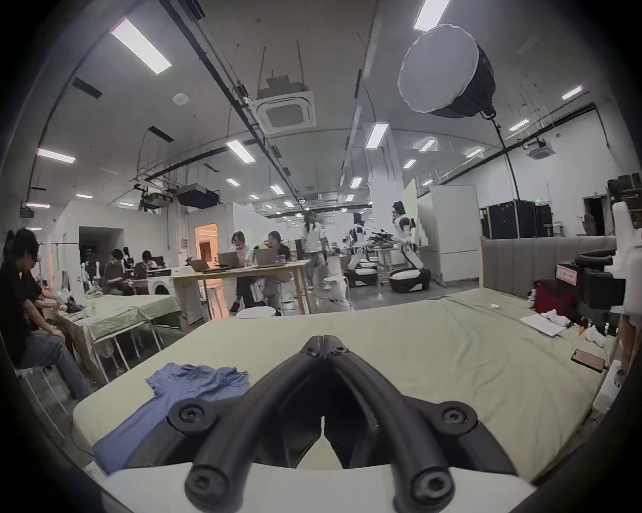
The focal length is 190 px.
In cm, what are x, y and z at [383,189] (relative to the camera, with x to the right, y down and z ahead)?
(202.6, -224.0, 582.5)

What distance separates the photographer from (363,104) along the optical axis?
14.394 ft

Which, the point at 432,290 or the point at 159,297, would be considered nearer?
the point at 159,297

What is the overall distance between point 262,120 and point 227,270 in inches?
104.94

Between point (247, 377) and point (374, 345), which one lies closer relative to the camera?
point (247, 377)

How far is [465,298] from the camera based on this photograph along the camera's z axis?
3.192 ft

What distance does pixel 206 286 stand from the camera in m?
2.542

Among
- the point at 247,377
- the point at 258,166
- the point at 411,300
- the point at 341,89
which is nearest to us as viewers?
the point at 247,377

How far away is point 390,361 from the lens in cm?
56.0

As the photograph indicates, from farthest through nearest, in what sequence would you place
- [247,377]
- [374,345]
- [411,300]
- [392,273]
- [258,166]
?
[258,166]
[392,273]
[411,300]
[374,345]
[247,377]

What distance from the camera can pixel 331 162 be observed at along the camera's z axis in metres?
7.893

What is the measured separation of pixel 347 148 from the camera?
6.066 meters

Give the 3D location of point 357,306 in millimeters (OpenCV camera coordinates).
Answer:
(524, 718, 2653)

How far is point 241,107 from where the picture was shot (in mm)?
2490

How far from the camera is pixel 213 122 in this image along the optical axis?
4.152m

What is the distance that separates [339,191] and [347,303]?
23.114 ft

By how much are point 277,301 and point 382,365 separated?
2.286 m

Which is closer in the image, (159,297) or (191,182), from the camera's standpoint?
(159,297)

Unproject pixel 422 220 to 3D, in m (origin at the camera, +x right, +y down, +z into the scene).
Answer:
(2.078, -0.742, 3.519)

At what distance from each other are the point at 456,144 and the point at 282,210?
8.759 m

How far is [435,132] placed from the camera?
565.1 centimetres

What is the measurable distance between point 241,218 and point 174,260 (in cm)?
323.5

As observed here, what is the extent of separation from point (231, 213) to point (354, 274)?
17.615ft
